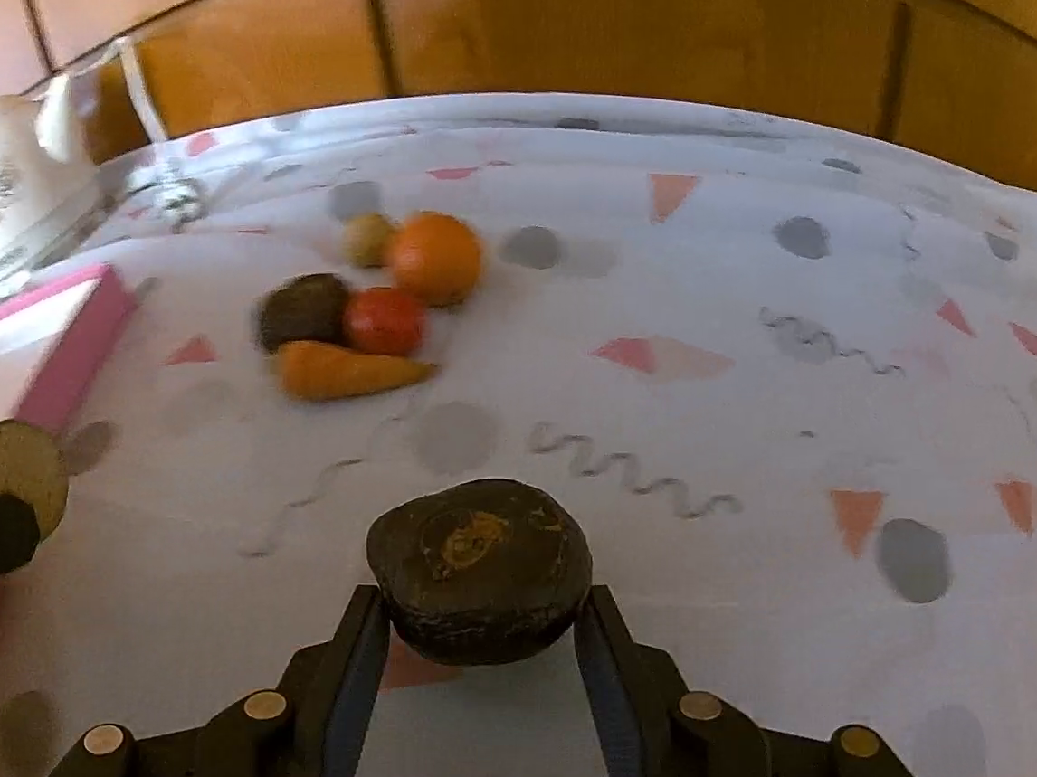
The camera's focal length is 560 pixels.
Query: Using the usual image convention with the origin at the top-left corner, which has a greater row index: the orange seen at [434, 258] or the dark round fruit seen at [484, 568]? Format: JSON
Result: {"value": "the dark round fruit"}
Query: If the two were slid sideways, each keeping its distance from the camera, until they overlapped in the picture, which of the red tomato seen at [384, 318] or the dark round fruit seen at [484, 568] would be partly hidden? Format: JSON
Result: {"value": "the red tomato"}
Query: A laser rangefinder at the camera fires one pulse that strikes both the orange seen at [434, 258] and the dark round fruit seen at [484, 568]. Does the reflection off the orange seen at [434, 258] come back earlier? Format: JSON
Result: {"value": "no"}
